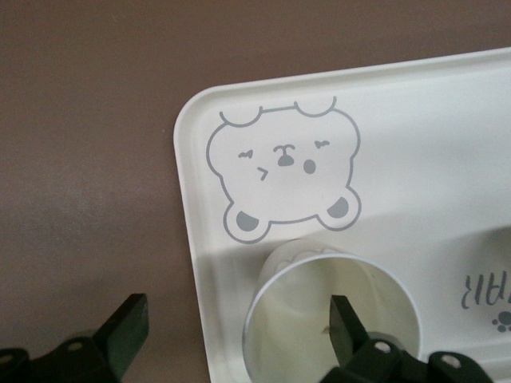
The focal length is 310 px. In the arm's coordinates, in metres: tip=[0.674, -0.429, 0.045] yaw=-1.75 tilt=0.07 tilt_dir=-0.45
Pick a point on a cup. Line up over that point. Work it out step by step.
Cup: at (288, 347)
Going straight down, the gripper lands at: (241, 284)
Error right in the image: about 0.028 m
Error up in the image: about -0.033 m
Image right, in the arm's axes = (cos(yaw), sin(yaw)) = (cos(-1.75), sin(-1.75)) = (-0.178, -0.984)
Image up, in the arm's axes = (-sin(yaw), cos(yaw)) = (0.984, -0.178)
Move = error right * image right + error up * image up = 0.028 * (-0.178, -0.984) + (-0.033) * (0.984, -0.178) = (-0.037, -0.022) m
Goal = tip + move = (0.674, -0.429) + (-0.037, -0.022) = (0.637, -0.451) m
Length of the move = sqrt((-0.037)^2 + (-0.022)^2) = 0.043 m
Already lined up (within 0.02 m)? 0.043 >= 0.02, so no
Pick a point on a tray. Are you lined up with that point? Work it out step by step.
Tray: at (380, 163)
Going straight down, the gripper lands at: (241, 284)
Error right in the image: about 0.096 m
Error up in the image: about 0.081 m
Image right, in the arm's axes = (cos(yaw), sin(yaw)) = (cos(-1.75), sin(-1.75)) = (-0.178, -0.984)
Image up, in the arm's axes = (-sin(yaw), cos(yaw)) = (0.984, -0.178)
Move = error right * image right + error up * image up = 0.096 * (-0.178, -0.984) + 0.081 * (0.984, -0.178) = (0.063, -0.109) m
Goal = tip + move = (0.674, -0.429) + (0.063, -0.109) = (0.737, -0.538) m
Length of the move = sqrt(0.063^2 + (-0.109)^2) = 0.126 m
Lined up (within 0.02 m)? 0.126 >= 0.02, so no
